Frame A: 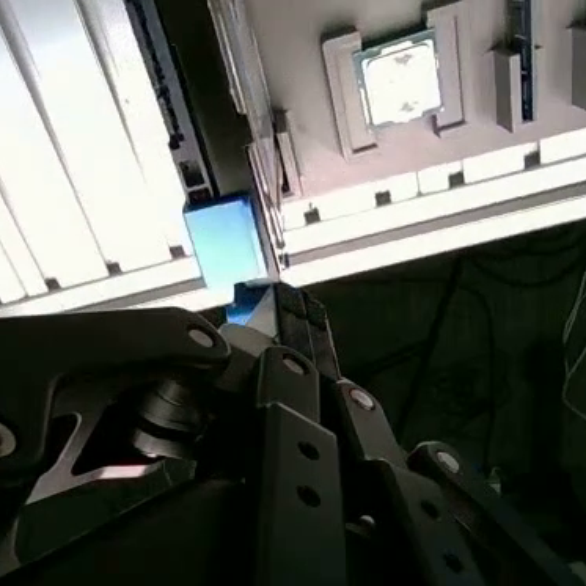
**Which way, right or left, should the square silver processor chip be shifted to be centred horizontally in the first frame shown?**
Left.

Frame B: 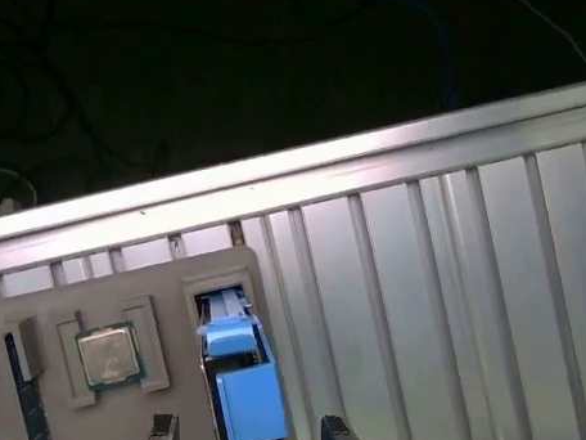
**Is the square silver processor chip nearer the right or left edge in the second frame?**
Left.

